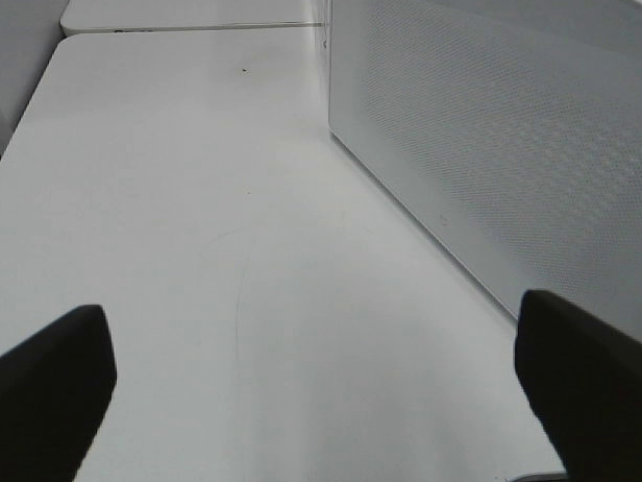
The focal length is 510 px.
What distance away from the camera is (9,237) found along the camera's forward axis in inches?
18.28

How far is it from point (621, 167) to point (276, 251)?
0.885 ft

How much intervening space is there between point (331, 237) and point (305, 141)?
13.7cm

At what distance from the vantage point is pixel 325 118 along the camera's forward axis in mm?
570

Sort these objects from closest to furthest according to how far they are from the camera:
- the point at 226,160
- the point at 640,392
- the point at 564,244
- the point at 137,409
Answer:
1. the point at 640,392
2. the point at 564,244
3. the point at 137,409
4. the point at 226,160

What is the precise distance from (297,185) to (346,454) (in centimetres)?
25.5

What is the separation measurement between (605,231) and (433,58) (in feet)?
0.53

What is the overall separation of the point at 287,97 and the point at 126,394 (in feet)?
1.22

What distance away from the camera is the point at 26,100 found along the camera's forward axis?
0.61m

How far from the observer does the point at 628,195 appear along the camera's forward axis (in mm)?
271

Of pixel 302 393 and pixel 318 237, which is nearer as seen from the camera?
pixel 302 393

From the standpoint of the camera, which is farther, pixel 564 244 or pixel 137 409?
pixel 137 409

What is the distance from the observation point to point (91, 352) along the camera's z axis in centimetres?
11.1

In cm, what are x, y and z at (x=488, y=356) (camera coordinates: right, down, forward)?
(12.3, 8.4, 38.4)

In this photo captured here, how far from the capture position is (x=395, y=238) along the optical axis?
18.00 inches

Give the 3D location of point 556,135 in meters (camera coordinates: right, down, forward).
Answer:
(0.134, -0.061, 0.296)

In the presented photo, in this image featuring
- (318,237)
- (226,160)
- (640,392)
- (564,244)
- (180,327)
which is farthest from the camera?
(226,160)

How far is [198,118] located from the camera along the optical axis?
1.881ft

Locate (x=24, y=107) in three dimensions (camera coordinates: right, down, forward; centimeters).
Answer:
(-35.2, -15.8, 60.8)

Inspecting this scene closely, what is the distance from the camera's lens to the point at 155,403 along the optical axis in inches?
14.34

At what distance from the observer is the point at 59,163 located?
52.8 cm

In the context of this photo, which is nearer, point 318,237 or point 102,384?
point 102,384

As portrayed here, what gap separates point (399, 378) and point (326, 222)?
158 millimetres
